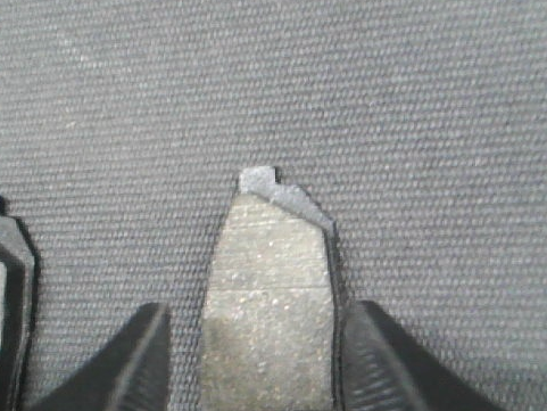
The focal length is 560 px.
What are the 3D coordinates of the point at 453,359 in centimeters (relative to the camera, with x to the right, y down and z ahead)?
(4.3, 3.7, 13.8)

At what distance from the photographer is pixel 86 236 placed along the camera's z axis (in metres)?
0.16

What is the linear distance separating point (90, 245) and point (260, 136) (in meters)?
0.06

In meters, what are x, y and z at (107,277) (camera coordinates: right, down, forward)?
(-0.047, 0.020, 0.158)

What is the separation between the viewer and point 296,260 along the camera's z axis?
0.13m

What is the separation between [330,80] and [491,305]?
69 millimetres

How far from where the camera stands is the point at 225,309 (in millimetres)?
134

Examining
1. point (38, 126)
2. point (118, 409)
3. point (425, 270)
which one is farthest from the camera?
point (38, 126)

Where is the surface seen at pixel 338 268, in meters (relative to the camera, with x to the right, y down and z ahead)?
(0.016, 0.015, 0.139)

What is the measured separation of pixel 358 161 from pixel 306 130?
0.02m

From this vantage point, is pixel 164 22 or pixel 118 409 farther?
pixel 164 22

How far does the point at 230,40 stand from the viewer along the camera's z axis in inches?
6.09

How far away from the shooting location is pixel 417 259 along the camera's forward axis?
0.463 ft

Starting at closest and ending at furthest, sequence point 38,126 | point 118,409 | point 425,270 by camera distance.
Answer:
point 118,409 < point 425,270 < point 38,126

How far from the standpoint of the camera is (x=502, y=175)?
0.14m

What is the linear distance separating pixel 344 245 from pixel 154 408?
66mm

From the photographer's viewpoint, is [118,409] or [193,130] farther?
[193,130]

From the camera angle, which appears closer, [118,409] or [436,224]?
[118,409]

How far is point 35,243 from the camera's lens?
0.16 m

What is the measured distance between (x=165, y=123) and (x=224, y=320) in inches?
2.32

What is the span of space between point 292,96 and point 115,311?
0.253 ft

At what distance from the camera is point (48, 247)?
0.16m

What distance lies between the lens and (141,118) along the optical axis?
0.16m
